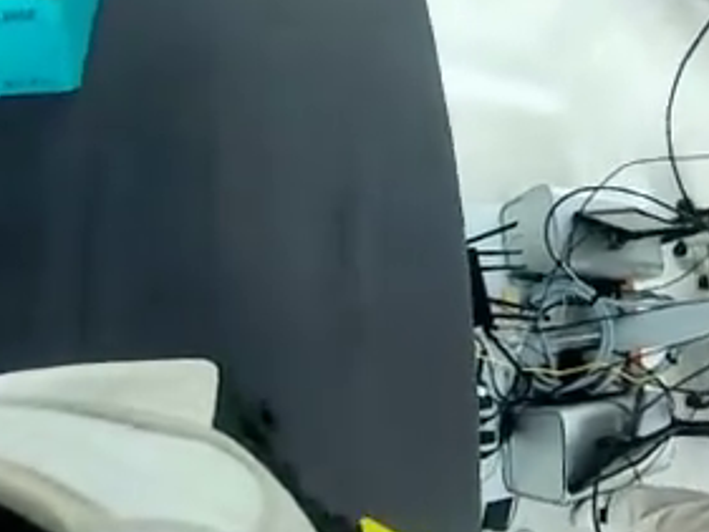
distance camera pixel (346, 495)
Roughly is fine. -> 47 centimetres
distance camera pixel (344, 97)
Roughly is fine. -> 57 centimetres
distance camera pixel (341, 69)
Roughly is fine. -> 58 centimetres
distance camera pixel (581, 339)
Roughly is fine. -> 125 centimetres
distance camera pixel (616, 61)
Roughly is fine. -> 206 centimetres
distance camera pixel (515, 208)
Roughly is fine. -> 136 centimetres
